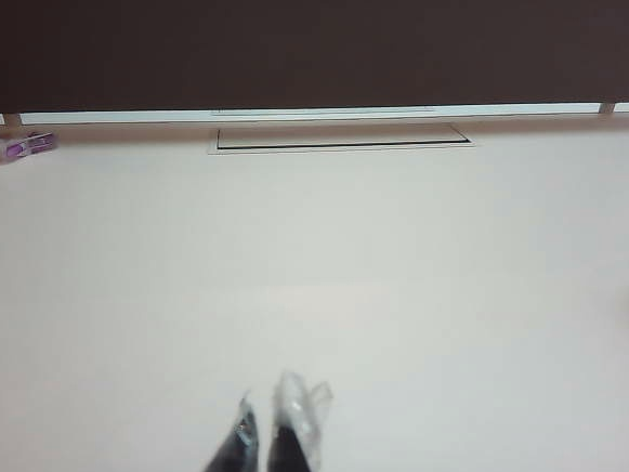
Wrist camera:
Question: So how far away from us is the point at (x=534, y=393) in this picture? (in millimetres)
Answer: 309mm

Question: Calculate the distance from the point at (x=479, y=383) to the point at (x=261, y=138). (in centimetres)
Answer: 52.0cm

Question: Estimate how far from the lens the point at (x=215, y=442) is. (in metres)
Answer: 0.273m

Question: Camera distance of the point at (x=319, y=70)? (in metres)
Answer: 0.778m

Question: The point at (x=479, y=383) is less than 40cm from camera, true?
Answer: yes

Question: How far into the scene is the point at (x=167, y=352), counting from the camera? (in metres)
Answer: 0.334m

